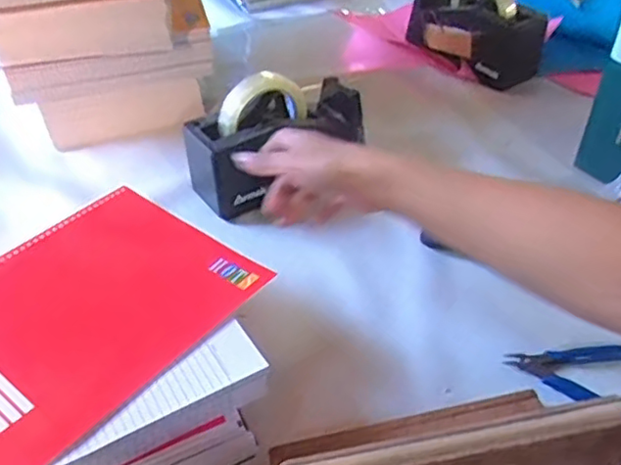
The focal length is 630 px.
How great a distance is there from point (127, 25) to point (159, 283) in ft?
1.17

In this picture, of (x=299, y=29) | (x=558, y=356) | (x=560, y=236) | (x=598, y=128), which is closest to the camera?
(x=560, y=236)

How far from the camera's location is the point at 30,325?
1.552ft

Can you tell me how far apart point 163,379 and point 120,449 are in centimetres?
5.4

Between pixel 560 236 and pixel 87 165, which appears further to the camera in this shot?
pixel 87 165

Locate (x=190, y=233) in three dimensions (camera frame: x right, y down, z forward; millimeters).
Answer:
(-105, 1, 550)

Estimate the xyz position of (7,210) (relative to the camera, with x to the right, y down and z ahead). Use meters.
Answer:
(-0.342, -0.024, 0.707)

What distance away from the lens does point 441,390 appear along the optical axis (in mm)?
515

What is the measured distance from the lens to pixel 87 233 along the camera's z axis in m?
0.55

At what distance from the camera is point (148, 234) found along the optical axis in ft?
1.79

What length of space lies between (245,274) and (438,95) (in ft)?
1.56

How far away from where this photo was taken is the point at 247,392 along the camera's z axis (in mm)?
437

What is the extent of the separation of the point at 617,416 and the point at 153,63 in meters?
0.62

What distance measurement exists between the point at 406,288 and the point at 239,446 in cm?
23.2

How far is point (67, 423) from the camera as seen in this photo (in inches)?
16.09

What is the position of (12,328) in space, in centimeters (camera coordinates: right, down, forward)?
(-22.6, 7.3, 47.0)

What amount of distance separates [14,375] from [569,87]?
0.76m

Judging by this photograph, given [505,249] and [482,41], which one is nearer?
[505,249]

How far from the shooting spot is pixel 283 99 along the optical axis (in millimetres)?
681

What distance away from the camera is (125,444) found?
40.8cm

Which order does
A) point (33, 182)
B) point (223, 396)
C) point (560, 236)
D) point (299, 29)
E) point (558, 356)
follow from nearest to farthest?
point (560, 236) → point (223, 396) → point (558, 356) → point (33, 182) → point (299, 29)

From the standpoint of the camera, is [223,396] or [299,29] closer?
[223,396]

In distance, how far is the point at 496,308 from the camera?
1.866ft
